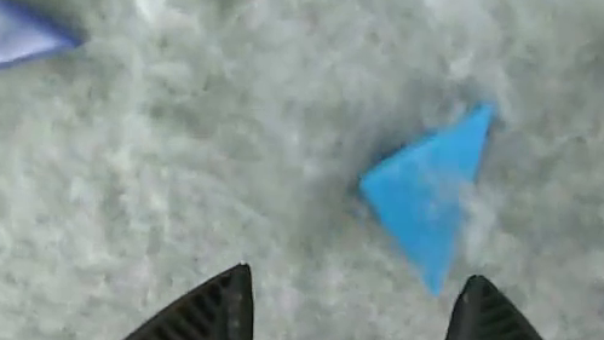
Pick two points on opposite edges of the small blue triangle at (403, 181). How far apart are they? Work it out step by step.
Physical span ~ 2.4 cm
Endpoints: (367, 171), (459, 198)
Span in the image = sqrt((459 - 367)**2 + (198 - 171)**2) = 96 px
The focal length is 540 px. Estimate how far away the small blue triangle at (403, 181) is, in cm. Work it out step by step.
Distance from the camera = focal length * physical span / span in the image = 540 * 2.4 / 96 = 13.5 cm
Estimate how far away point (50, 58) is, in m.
0.123
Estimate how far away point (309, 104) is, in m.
0.127
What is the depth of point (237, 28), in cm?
12.1
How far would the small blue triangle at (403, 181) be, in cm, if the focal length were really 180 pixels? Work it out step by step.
Distance from the camera = focal length * physical span / span in the image = 180 * 2.4 / 96 = 4.5 cm
